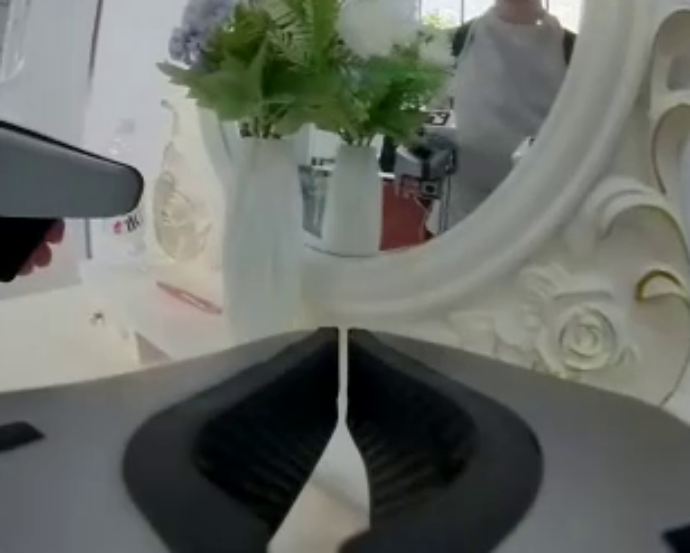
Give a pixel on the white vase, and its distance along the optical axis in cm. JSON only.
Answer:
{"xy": [258, 225], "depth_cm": 26.4}

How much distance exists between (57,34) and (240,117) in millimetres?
1201

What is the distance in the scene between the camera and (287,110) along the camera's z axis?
22.2 cm

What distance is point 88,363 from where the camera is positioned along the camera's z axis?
15.82 inches

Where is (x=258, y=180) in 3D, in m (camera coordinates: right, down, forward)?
(-0.069, -0.074, 0.255)

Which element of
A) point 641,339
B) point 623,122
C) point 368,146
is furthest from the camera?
point 368,146

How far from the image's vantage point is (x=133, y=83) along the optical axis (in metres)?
0.68

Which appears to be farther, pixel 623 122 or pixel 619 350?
pixel 619 350

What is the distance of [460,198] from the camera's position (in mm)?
292

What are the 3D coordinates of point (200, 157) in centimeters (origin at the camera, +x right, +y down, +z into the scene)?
(-18.9, -14.4, 39.7)

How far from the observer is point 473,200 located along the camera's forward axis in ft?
0.92

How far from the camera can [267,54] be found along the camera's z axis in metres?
0.20

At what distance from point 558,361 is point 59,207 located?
305 mm

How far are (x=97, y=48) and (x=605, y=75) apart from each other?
4.620 feet

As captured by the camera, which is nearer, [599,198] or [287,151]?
[599,198]

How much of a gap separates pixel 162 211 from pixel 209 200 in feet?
0.37

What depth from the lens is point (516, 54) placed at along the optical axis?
0.22 meters

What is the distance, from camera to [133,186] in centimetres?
14.8
